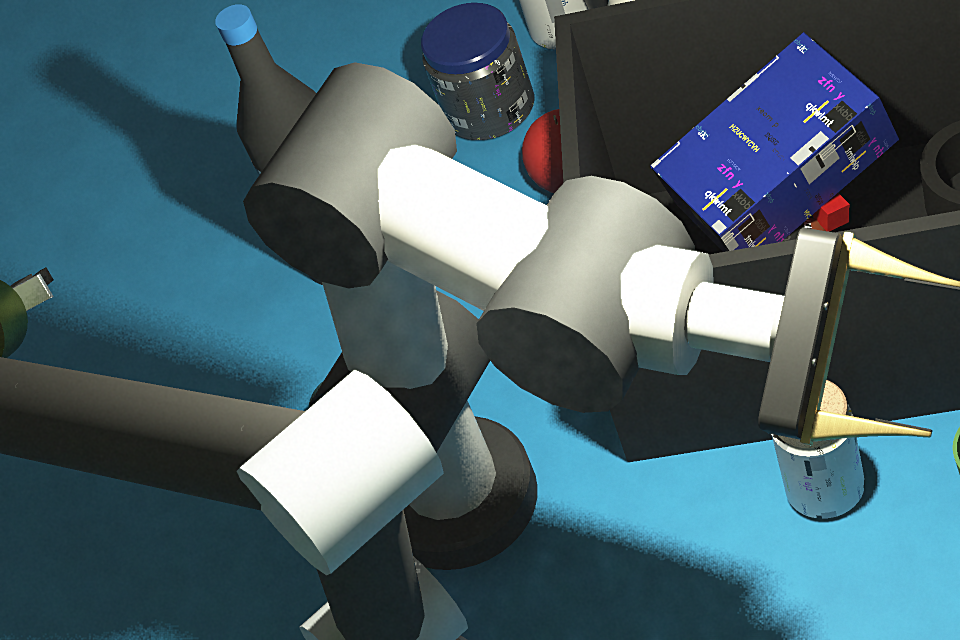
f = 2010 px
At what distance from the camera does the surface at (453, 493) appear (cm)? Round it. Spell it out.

one hundred fifty-seven centimetres

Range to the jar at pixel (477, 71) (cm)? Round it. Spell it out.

one hundred eighty-four centimetres

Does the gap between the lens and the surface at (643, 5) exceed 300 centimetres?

no

